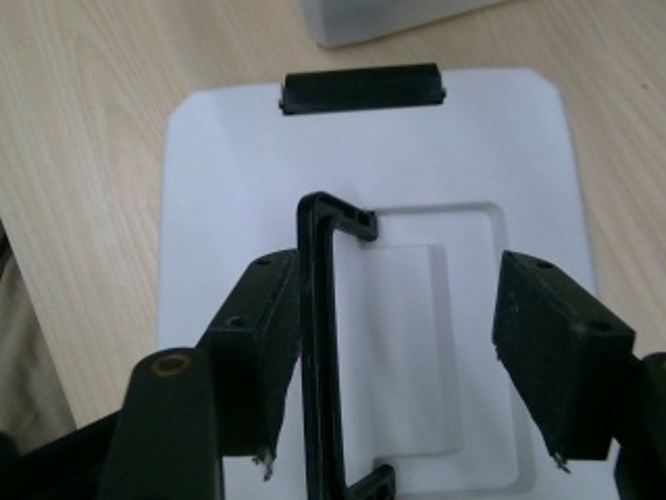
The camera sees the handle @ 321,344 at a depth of 122 mm.
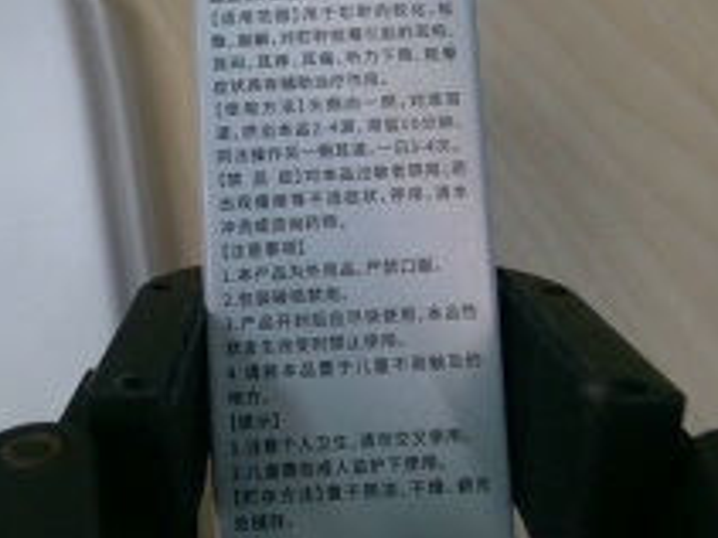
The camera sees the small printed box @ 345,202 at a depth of 85 mm.
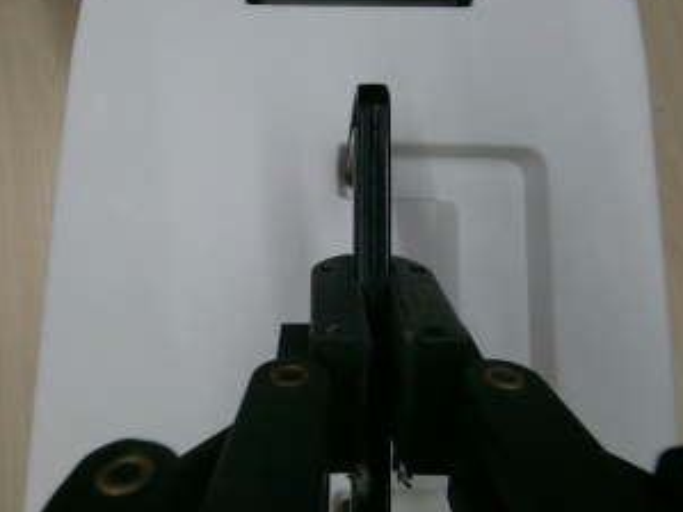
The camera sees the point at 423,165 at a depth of 131 mm.
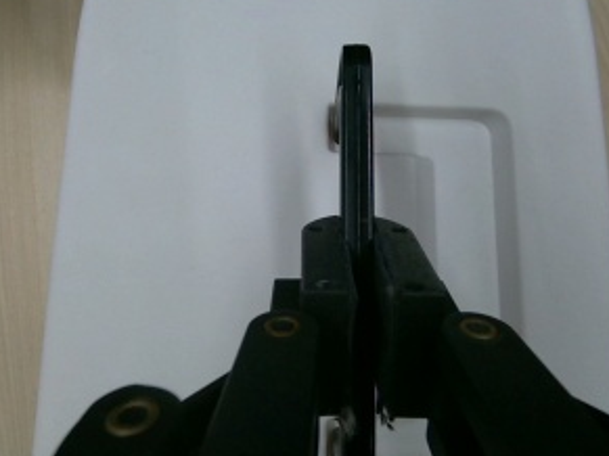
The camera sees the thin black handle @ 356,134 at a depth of 96 mm.
